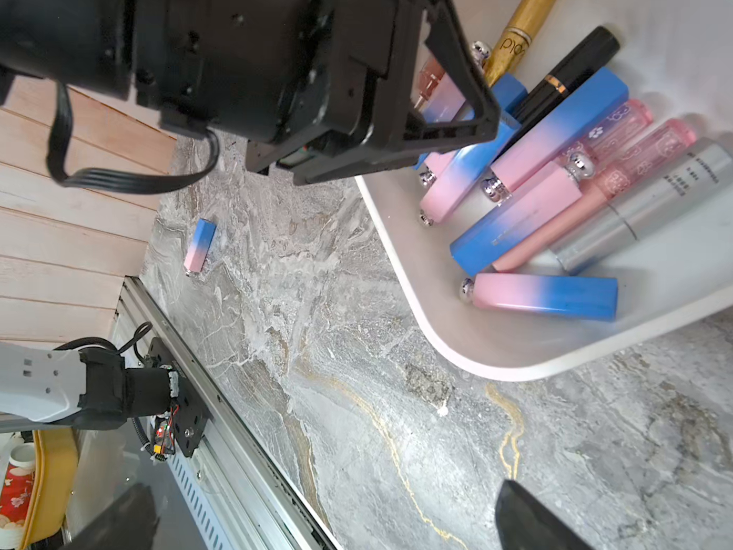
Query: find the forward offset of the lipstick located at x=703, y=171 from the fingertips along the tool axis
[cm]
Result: Around 11.1 cm.
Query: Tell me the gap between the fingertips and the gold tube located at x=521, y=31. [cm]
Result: Around 27.9 cm.
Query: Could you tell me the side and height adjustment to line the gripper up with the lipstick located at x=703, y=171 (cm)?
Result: 17.2 cm to the right / 6.6 cm up.
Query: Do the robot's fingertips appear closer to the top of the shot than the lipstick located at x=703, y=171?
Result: No.
